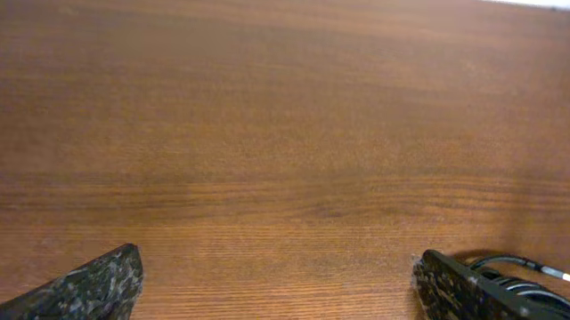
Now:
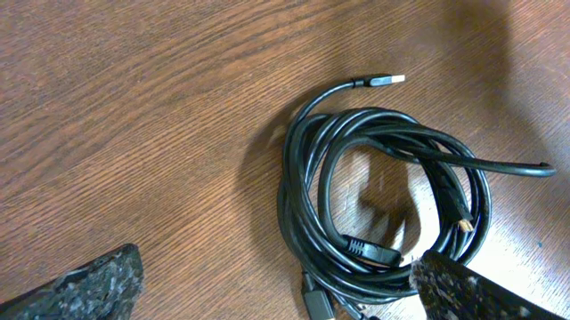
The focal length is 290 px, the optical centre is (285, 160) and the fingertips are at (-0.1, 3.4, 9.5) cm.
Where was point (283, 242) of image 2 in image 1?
out of view
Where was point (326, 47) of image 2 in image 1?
[503, 227]
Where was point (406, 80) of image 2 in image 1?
out of view
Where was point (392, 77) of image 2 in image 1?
[563, 274]
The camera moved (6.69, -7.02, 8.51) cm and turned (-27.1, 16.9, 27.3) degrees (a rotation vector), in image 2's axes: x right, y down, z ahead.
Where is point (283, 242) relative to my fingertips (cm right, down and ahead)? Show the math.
Same point in image 1: out of view, so can't triangulate
Depth ~ 17.8 cm
Right of the camera = (x - centre x) * depth / focal length = (283 - 285) * 17.8 / 290 = -0.1 cm
Down from the camera = (y - centre y) * depth / focal length = (242 - 160) * 17.8 / 290 = 5.0 cm
Offset = (right, down, depth) - fingertips = (-0.1, 5.0, 17.8) - (-0.1, 3.4, 9.5) = (0.0, 1.6, 8.3) cm
Is that point where the fingertips would close? no
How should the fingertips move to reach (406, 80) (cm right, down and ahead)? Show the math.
Same point in image 1: out of view, so can't triangulate
Depth ~ 22.3 cm
Right of the camera = (x - centre x) * depth / focal length = (406 - 285) * 22.3 / 290 = 9.3 cm
Down from the camera = (y - centre y) * depth / focal length = (80 - 160) * 22.3 / 290 = -6.2 cm
Offset = (right, down, depth) - fingertips = (9.3, -6.2, 22.3) - (-0.1, 3.4, 9.5) = (9.4, -9.6, 12.8) cm
Is that point where the fingertips would close? no
